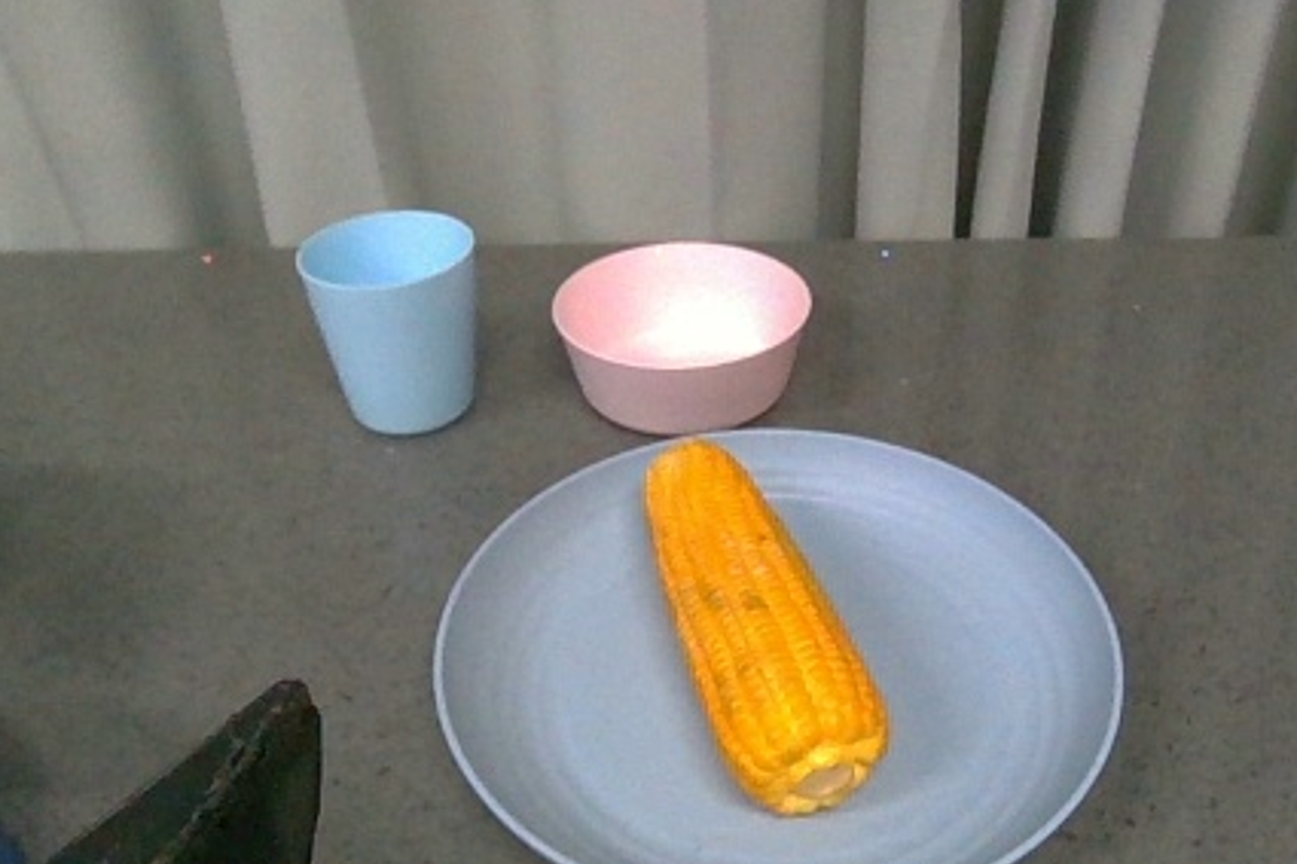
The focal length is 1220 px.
**Question:** The corn at (794,709) — how wide is it in reality (centimetres)?
**Answer:** 4.7 centimetres

**Question:** In this picture, how far from the camera is the plate at (572,718) (centimetres)?
**Answer:** 39.9 centimetres

